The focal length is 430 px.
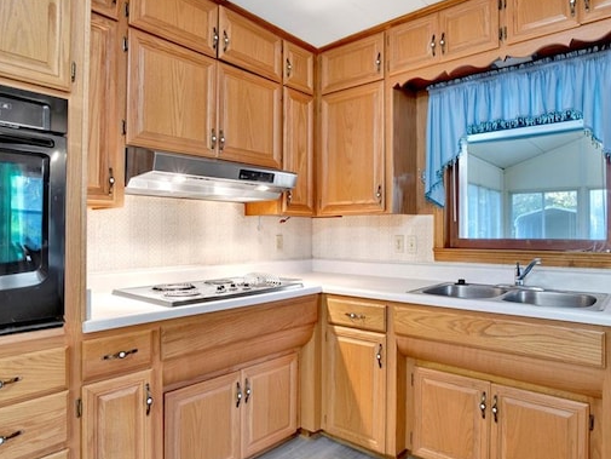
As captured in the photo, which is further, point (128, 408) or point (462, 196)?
point (462, 196)

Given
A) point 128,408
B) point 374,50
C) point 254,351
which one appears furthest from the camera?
point 374,50

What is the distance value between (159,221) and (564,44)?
2.19 metres

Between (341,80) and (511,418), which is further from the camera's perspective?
(341,80)

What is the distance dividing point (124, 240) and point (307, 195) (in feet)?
3.72

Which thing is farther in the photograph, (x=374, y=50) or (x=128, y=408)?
(x=374, y=50)

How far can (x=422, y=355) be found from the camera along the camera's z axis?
6.67 ft

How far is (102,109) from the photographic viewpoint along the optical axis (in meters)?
1.85

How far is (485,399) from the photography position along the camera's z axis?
1888mm

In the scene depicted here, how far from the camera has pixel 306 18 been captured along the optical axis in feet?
8.09

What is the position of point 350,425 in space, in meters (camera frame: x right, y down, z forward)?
(0.24, 1.06, 2.27)

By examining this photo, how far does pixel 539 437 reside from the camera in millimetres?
1737

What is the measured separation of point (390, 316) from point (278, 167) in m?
1.11

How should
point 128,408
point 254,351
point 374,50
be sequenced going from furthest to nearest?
point 374,50 → point 254,351 → point 128,408

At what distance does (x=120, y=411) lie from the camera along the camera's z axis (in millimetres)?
1580

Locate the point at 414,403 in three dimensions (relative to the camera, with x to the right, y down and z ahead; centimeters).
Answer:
(55, 88, 212)

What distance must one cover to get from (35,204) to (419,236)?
6.77 feet

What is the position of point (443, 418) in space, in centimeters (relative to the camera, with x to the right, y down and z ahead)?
(67, 91, 202)

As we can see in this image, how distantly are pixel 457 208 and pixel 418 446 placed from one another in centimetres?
137

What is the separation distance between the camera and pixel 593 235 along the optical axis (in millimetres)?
2153

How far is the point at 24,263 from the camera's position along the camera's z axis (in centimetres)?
138

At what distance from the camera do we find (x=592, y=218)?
2.16 m

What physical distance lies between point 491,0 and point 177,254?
2.12 meters
